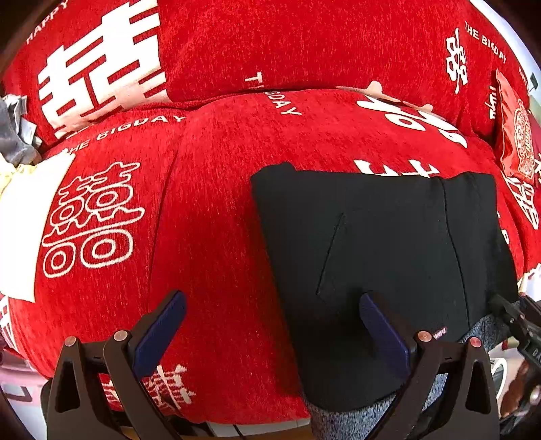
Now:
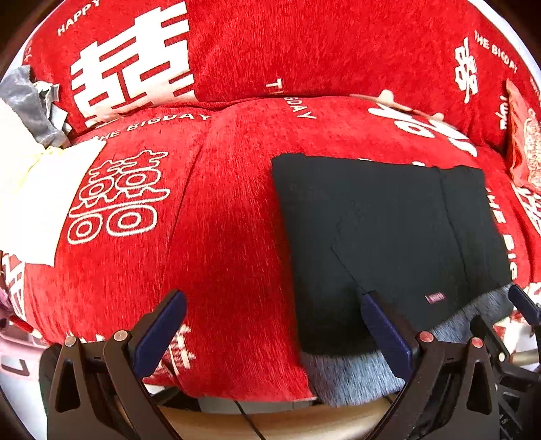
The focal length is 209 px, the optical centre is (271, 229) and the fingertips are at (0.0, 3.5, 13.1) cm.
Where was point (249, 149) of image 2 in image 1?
[229, 154]
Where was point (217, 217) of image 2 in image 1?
[199, 239]
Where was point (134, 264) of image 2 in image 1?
[114, 299]
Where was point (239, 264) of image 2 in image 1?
[228, 293]
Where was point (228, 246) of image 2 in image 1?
[214, 270]
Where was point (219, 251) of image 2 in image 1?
[205, 277]
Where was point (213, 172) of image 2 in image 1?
[190, 184]
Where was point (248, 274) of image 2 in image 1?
[236, 302]
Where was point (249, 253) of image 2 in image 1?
[236, 278]
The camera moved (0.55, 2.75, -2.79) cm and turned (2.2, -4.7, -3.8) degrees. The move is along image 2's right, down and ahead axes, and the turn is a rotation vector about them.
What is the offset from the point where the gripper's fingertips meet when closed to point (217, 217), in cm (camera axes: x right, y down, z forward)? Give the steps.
Match in image 1: (199, 239)
Lens distortion: small
Corrected for the turn = (199, 239) rotated by (-2.2, 4.7, 3.8) degrees = (217, 243)
Disparity in y = 243 - 217 = 26 px
Pixels from centre = 243 - 229 = 14 px
Depth = (focal length × move down - pixels from centre × move ahead) / disparity = (209 × 2.75 - 14 × (-2.79)) / 26 = (574.75 - (-39.06)) / 26 = 613.81 / 26 = 23.6 cm
Right of the camera = (x - centre x) × depth / focal length = (217 - 271) × 23.6 / 209 = -6.1 cm
Down from the camera = (y - centre y) × depth / focal length = (217 - 229) × 23.6 / 209 = -1.4 cm
Offset = (right, down, depth) - fingertips = (-6.1, -1.4, 23.6) - (0.0, 3.5, 13.1) = (-6.1, -4.9, 10.5) cm
Is that point where the fingertips would close? no
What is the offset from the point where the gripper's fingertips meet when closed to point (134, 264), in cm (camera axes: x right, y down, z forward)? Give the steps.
Match in image 1: (114, 299)
Lens distortion: too large to triangulate
Depth ≈ 20.1 cm
Right of the camera ≈ -15.8 cm
Down from the camera ≈ 4.1 cm
Offset = (right, down, depth) - fingertips = (-15.8, 4.1, 20.1) - (0.0, 3.5, 13.1) = (-15.8, 0.6, 7.0) cm
Is that point where the fingertips would close? no
